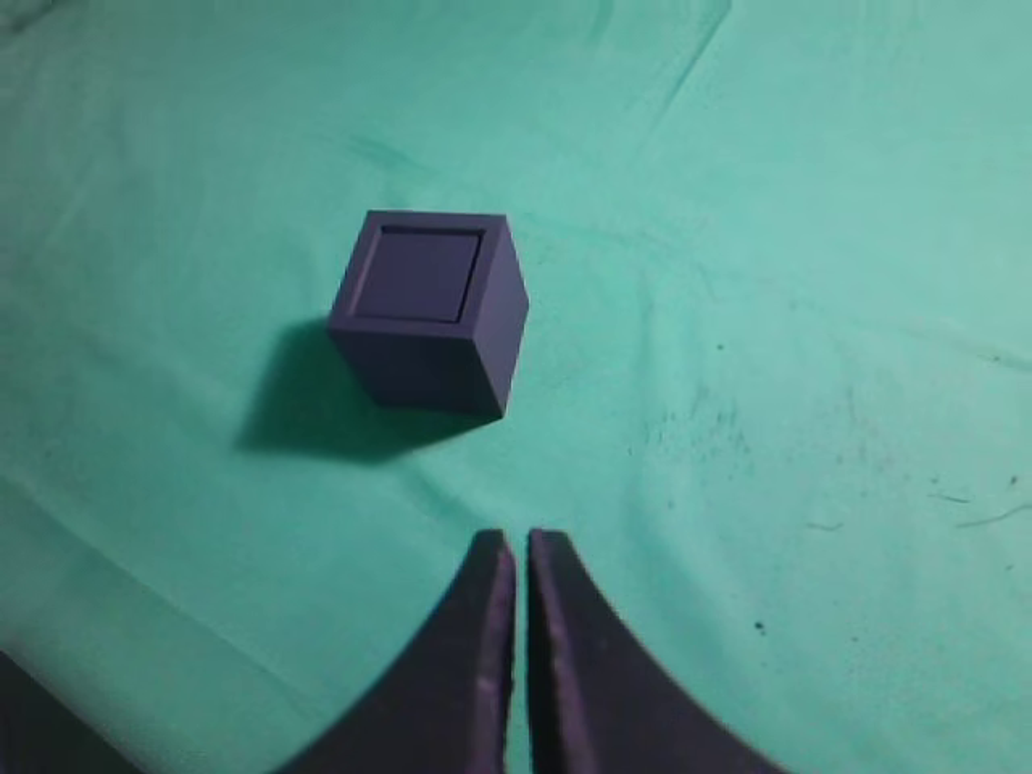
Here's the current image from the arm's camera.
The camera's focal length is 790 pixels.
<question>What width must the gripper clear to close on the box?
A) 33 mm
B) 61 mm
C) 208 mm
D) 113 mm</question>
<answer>D</answer>
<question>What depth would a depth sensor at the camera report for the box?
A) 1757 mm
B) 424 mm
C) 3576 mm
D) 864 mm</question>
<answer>B</answer>
